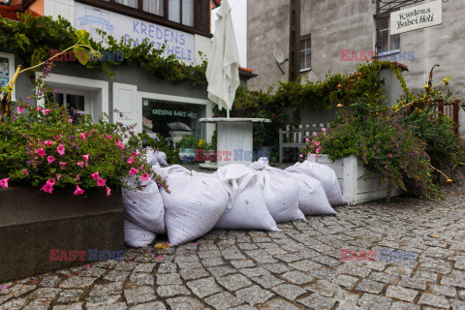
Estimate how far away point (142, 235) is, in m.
2.207
